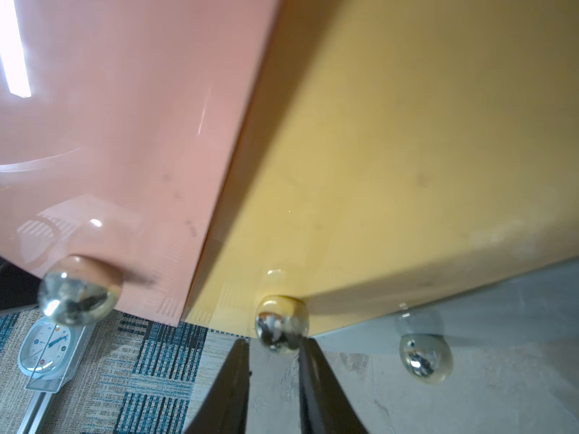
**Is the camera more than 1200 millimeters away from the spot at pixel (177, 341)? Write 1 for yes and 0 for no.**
0

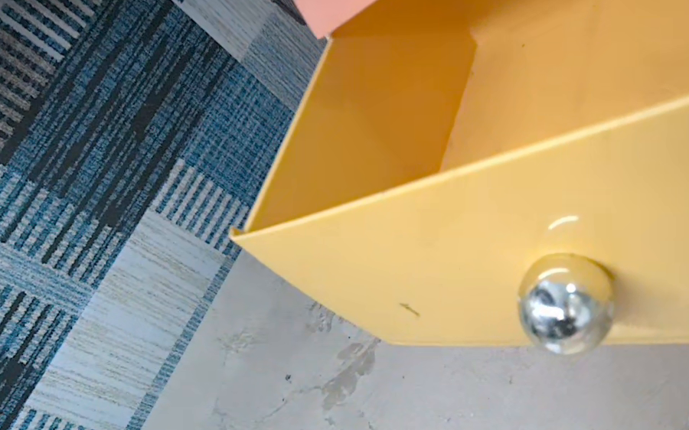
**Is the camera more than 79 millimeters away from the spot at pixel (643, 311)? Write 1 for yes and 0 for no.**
1

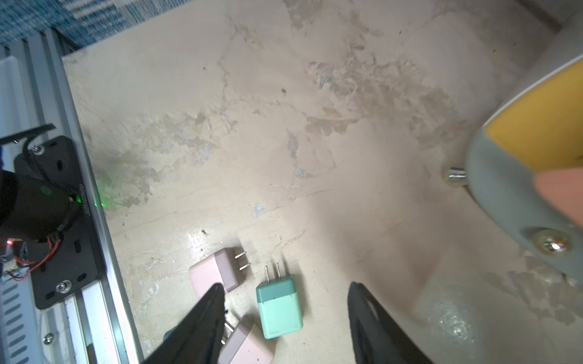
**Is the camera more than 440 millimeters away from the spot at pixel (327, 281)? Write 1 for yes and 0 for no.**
0

